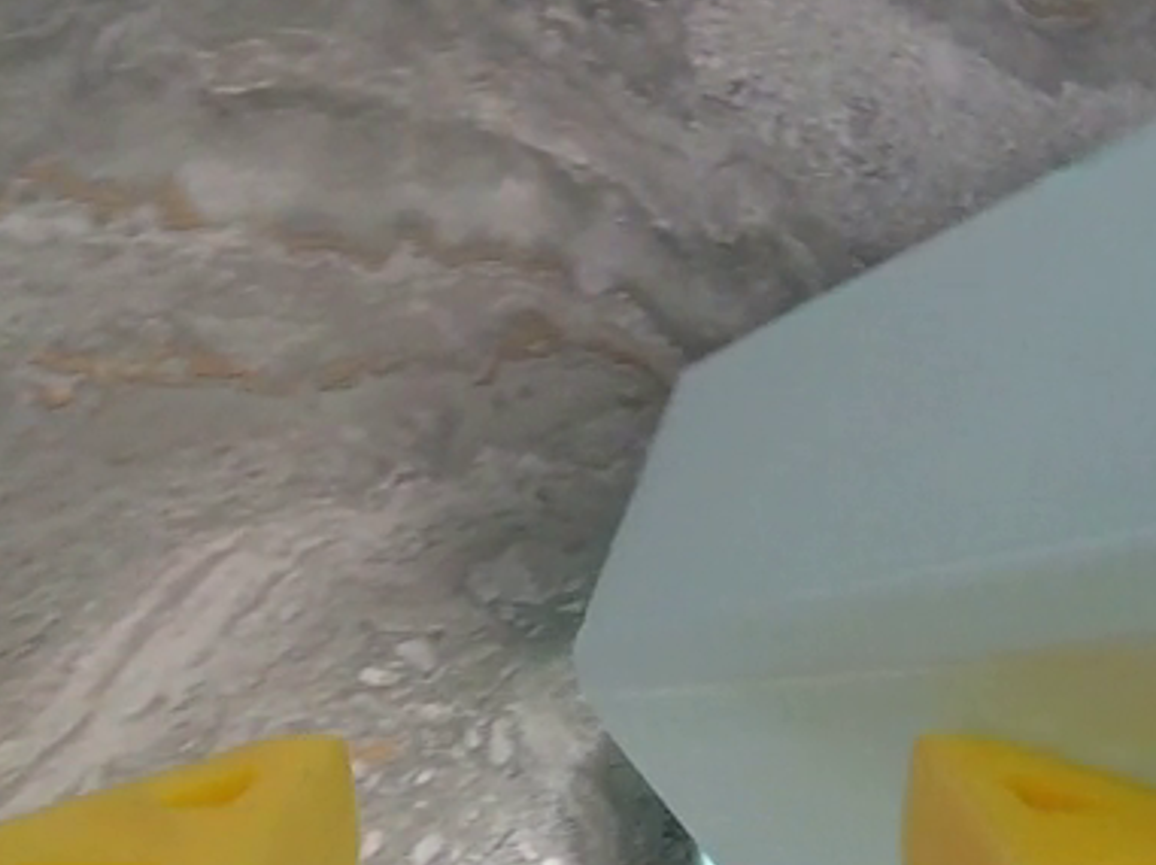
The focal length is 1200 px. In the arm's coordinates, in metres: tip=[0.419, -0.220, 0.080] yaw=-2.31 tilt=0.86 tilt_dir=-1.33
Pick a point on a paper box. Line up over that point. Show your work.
Paper box: at (1084, 444)
Going straight down, the gripper lands at: (344, 741)
Offset right in the image ~ 0.020 m
Offset up in the image ~ 0.026 m
Image right, in the arm's axes = (cos(yaw), sin(yaw)) = (cos(-2.31), sin(-2.31)) = (-0.674, -0.739)
Image up, in the arm's axes = (-sin(yaw), cos(yaw)) = (0.739, -0.674)
Move = offset right * image right + offset up * image up = 0.020 * (-0.674, -0.739) + 0.026 * (0.739, -0.674) = (0.006, -0.032) m
New position = tip + move = (0.419, -0.220) + (0.006, -0.032) = (0.425, -0.252) m
Distance to move = sqrt(0.006**2 + (-0.032)**2) = 0.033 m
Lined up already (within 0.02 m)? 0.033 >= 0.02, so no
